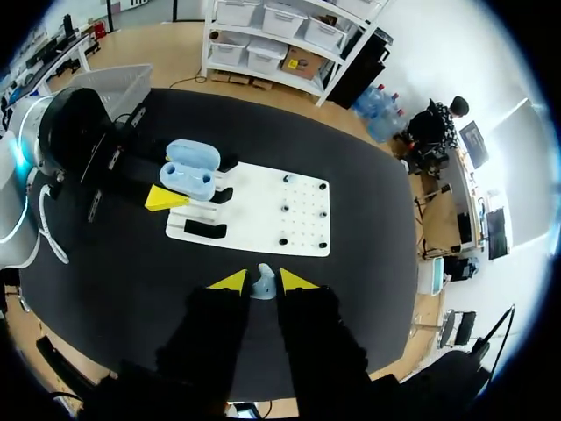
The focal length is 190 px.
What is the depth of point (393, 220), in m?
0.42
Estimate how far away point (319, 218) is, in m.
0.35
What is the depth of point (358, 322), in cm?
31.5
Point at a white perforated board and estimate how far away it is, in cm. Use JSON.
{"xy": [258, 223], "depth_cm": 31.5}
